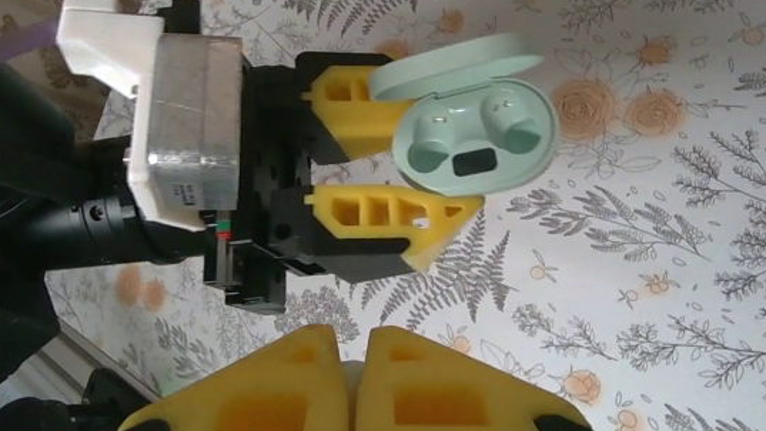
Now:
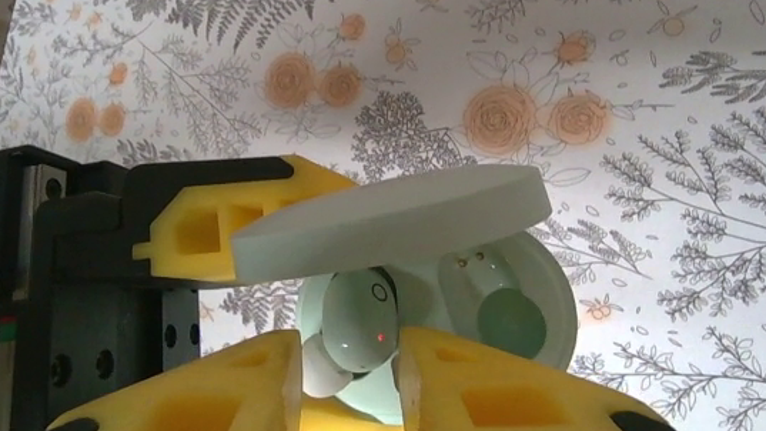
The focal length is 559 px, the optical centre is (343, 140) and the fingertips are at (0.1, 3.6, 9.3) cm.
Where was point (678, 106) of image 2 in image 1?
[750, 107]
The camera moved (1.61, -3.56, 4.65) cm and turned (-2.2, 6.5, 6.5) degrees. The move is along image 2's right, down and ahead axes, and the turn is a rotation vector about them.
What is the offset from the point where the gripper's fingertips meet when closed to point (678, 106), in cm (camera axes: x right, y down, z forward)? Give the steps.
Match in image 1: (750, 107)
Lens distortion: small
Corrected for the turn = (750, 107) rotated by (2.2, -6.5, -6.5) degrees = (655, 49)
Shift in y = 49 - 106 = -57 px
Pixels from centre = 49 - 140 = -91 px
Depth = (focal length · move down - pixels from centre · move ahead) / shift = (559 · (-3.56) - (-91) · 4.65) / (-57) = (-1990.04 - (-423.15)) / (-57) = -1566.89 / (-57) = 27.5 cm
Right of the camera ≈ 16.7 cm
Down from the camera ≈ -1.7 cm
Offset = (right, down, depth) - fingertips = (16.7, -1.7, 27.5) - (0.1, 3.6, 9.3) = (16.6, -5.3, 18.2) cm
Would closing now pinch that exact spot? no
